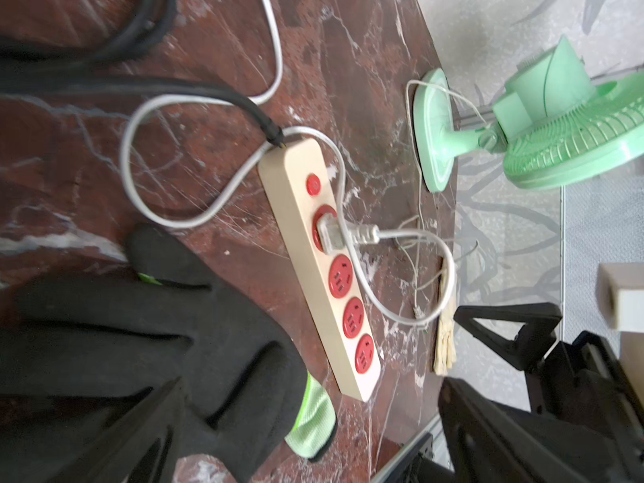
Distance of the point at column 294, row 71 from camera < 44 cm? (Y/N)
Y.
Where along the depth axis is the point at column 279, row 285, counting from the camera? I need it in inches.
8.7 in.
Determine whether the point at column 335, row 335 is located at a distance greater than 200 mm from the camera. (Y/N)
Y.
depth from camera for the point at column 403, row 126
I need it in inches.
17.1 in.
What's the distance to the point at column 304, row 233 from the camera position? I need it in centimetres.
20.7 cm.
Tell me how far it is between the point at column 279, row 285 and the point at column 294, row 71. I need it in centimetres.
17.2 cm.
